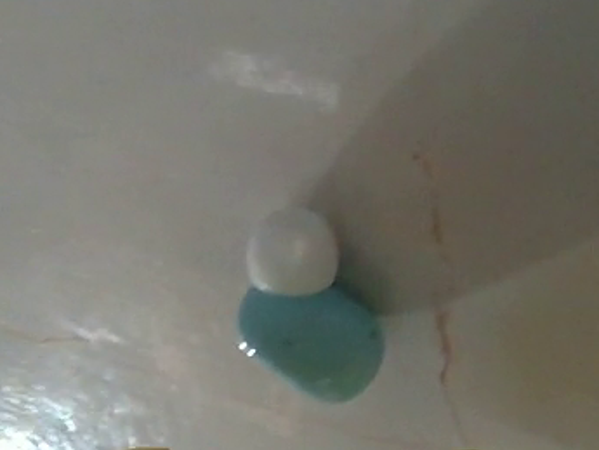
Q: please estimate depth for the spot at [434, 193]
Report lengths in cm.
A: Depth: 8.4cm.
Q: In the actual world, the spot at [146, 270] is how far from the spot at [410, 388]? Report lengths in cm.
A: It comes to 4.9cm.
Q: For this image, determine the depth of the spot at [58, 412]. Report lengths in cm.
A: Approximately 16.4cm.
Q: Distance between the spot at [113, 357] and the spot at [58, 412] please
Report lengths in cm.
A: That's roughly 3.8cm.
